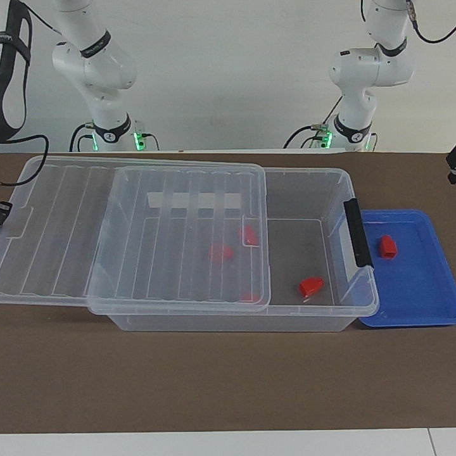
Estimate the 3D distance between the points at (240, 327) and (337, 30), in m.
1.292
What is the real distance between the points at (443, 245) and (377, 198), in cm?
21.9
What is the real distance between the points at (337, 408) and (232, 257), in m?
0.384
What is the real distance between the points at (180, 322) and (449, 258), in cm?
71.7
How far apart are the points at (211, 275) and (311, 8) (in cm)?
122.3
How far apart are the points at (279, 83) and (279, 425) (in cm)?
144.4
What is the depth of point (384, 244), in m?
1.028
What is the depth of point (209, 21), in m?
1.528
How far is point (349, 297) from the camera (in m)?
0.931
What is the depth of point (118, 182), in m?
0.934
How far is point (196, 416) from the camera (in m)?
0.798
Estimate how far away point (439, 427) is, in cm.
79.3
